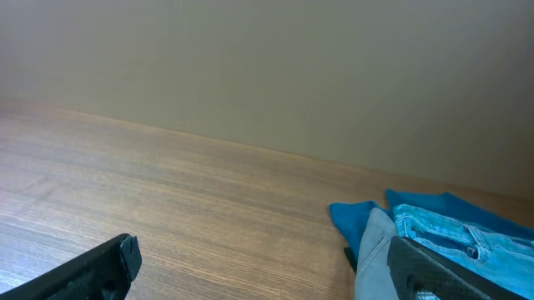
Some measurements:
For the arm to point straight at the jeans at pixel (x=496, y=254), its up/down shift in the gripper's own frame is 19.5 centimetres down.
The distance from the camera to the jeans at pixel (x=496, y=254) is 34.4 centimetres.
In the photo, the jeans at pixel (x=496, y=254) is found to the right of the gripper.
